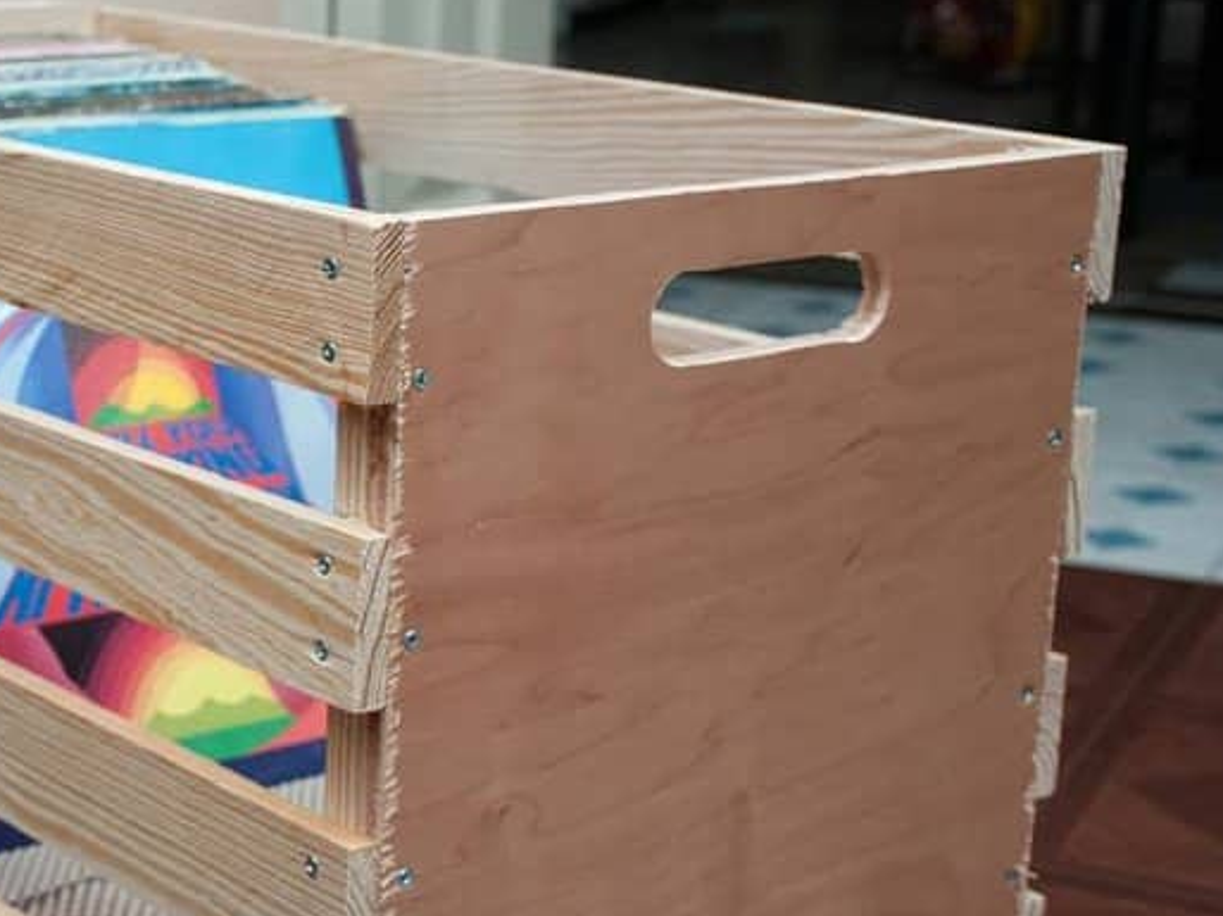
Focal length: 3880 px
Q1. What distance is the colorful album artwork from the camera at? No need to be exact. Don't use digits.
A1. one hundred sixty-two centimetres

